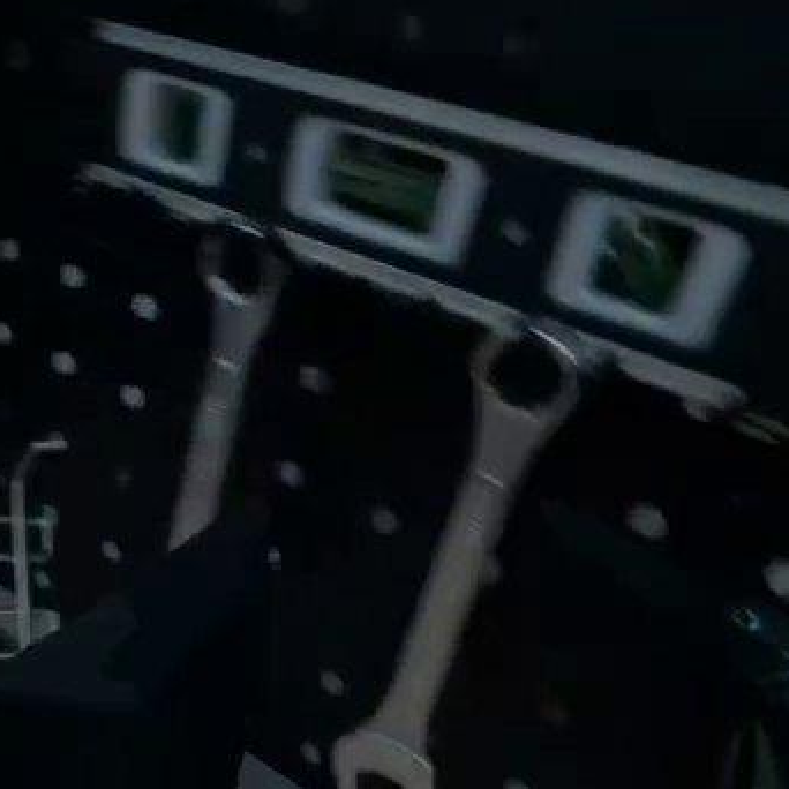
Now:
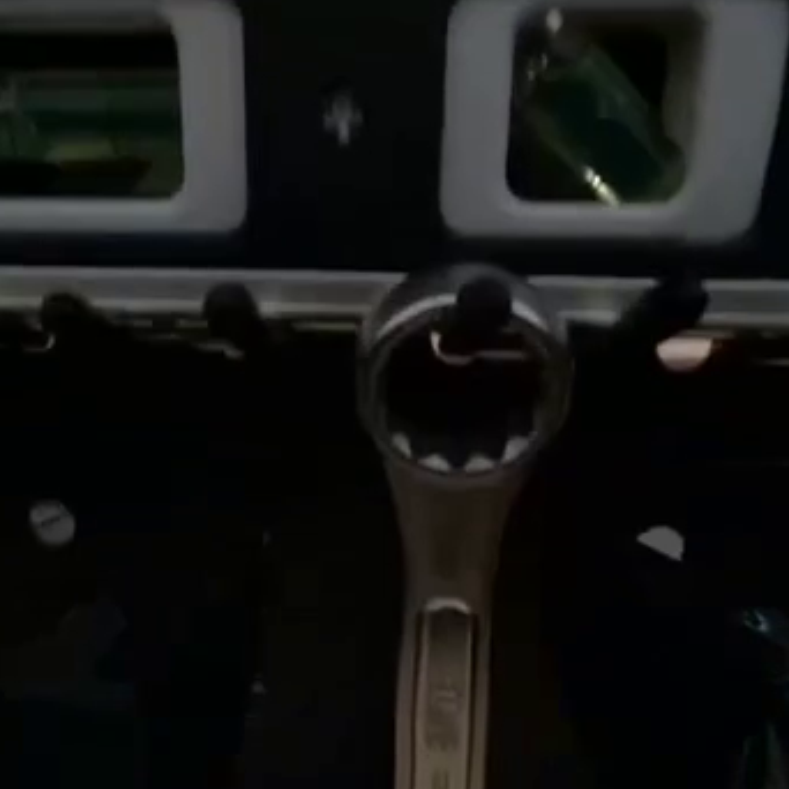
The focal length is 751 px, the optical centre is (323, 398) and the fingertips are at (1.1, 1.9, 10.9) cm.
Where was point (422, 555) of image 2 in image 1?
[486, 450]
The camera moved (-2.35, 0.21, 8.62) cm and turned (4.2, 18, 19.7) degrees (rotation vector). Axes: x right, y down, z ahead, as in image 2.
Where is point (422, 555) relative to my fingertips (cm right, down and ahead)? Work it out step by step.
Match in image 1: (486, 450)
Lens distortion: small
Corrected for the turn = (486, 450) rotated by (-4.2, -18, -19.7) degrees = (269, 486)
Shift in x = 269 - 422 = -153 px
Pixels from centre = 269 - 323 = -54 px
Depth = (focal length * move right - pixels from centre * move ahead) / shift = (751 * (-2.35) - (-54) * 8.62) / (-153) = (-1764.85 - (-465.48)) / (-153) = -1299.37 / (-153) = 8.5 cm
Right of the camera = (x - centre x) * depth / focal length = (422 - 323) * 8.5 / 751 = 1.1 cm
Down from the camera = (y - centre y) * depth / focal length = (555 - 398) * 8.5 / 751 = 1.8 cm
Offset = (right, down, depth) - fingertips = (1.1, 1.8, 8.5) - (1.1, 1.9, 10.9) = (0.0, -0.1, -2.4) cm
Would the fingertips close on that exact spot? yes
